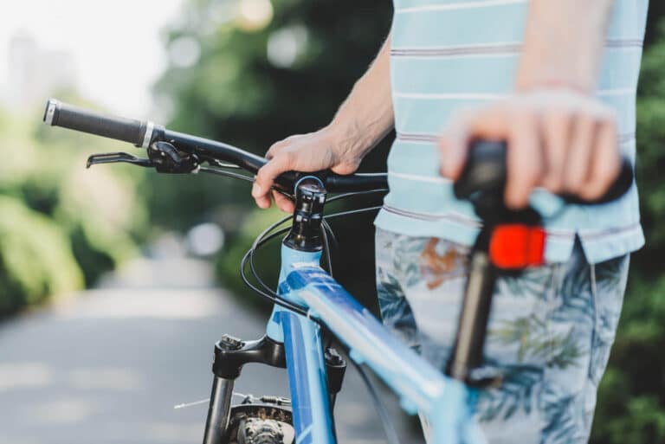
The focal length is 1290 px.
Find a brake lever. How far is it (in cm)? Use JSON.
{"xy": [118, 159], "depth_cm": 161.6}
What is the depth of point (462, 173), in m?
1.047
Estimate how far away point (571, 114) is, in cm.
102.9
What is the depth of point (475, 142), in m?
1.042
